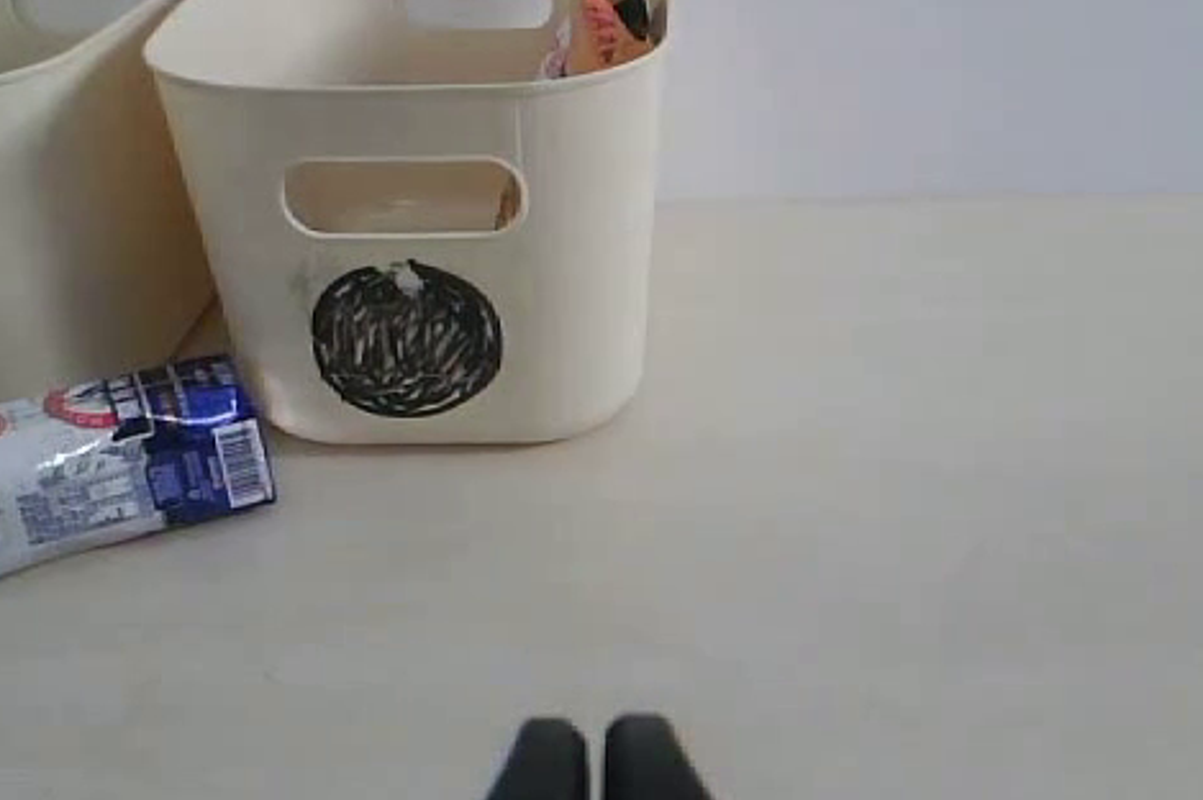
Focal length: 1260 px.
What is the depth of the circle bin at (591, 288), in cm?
43.2
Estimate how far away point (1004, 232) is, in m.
0.649
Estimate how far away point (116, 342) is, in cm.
48.8
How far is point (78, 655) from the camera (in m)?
0.399
